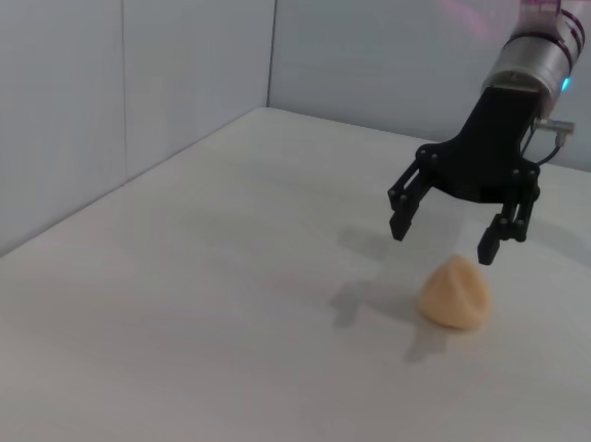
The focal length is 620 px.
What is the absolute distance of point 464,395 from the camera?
445 millimetres

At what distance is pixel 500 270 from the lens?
2.023ft

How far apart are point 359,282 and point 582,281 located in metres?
0.226

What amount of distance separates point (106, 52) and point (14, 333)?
289 millimetres

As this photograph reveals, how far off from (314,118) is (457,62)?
23.1cm

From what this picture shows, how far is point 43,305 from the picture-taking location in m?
0.484

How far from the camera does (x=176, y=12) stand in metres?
0.701

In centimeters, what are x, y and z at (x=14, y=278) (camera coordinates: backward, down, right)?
(-51.2, 4.7, -22.9)

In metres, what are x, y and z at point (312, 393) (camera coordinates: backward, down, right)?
(-0.429, 0.119, 0.012)

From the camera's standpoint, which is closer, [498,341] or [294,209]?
[498,341]

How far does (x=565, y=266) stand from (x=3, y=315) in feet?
1.708

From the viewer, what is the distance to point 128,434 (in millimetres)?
381

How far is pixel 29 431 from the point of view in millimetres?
375

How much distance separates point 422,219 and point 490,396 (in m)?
0.283

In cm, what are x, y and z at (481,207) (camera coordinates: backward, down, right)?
(-74.7, -1.6, 22.2)

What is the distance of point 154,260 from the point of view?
55.9 centimetres

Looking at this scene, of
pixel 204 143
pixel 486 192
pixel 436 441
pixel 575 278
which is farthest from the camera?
pixel 204 143

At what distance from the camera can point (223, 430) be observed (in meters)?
0.392

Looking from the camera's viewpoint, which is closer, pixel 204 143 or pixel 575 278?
pixel 575 278

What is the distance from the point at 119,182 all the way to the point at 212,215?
0.116m

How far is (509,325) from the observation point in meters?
0.531

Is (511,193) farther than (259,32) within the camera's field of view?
No

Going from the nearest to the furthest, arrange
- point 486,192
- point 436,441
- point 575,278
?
point 436,441
point 486,192
point 575,278
